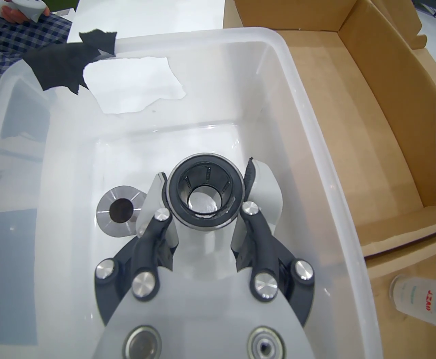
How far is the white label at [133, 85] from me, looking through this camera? ~13.2 cm
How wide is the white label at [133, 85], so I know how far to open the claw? ~7.0 cm
